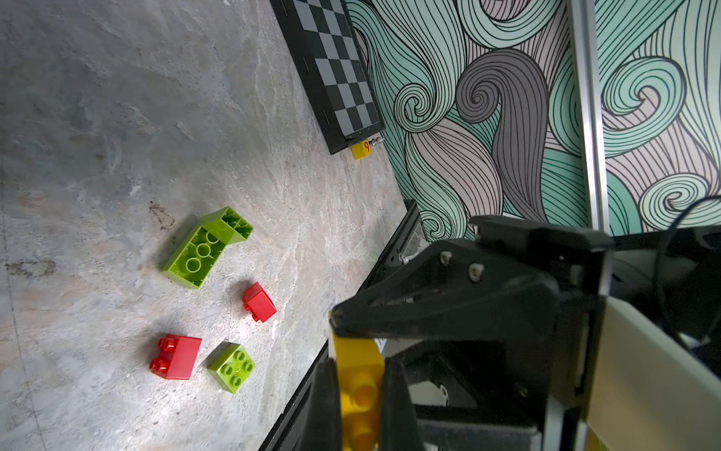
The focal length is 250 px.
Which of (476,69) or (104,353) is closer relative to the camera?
(104,353)

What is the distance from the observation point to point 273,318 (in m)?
0.326

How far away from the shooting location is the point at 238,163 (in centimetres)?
31.7

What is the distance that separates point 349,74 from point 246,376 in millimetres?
488

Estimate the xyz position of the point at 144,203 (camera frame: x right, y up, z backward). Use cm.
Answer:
(-20.1, 1.9, -23.3)

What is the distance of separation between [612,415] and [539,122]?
631 millimetres

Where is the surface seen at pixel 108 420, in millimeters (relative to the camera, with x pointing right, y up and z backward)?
(-199, -144, -193)

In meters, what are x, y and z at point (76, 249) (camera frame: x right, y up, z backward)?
(-0.222, -0.017, -0.194)

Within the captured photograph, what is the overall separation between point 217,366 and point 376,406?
234mm

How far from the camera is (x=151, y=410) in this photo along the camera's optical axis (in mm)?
215

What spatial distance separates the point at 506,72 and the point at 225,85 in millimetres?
555

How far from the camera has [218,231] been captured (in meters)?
0.247

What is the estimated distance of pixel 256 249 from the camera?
0.320 metres

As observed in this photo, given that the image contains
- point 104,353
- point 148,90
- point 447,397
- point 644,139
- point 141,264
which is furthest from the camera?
point 644,139

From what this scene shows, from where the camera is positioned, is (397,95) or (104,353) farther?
(397,95)

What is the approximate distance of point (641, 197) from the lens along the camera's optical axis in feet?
1.844

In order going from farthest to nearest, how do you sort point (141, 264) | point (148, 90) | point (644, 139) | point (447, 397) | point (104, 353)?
point (644, 139) > point (148, 90) > point (141, 264) > point (104, 353) > point (447, 397)

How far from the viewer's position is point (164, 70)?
26.5 centimetres

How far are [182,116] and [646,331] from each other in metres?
0.371

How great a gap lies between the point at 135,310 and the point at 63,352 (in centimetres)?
4.6

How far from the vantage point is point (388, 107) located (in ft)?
2.260

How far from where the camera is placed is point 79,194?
0.656 ft

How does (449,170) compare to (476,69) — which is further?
(449,170)
